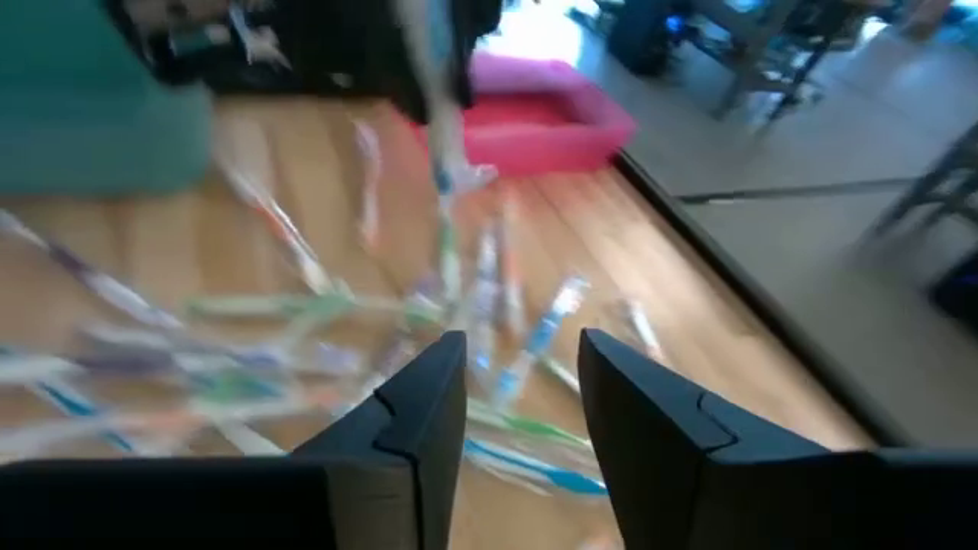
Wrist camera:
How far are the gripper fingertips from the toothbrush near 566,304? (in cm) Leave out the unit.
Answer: 34.1
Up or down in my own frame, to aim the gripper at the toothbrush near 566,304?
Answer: down
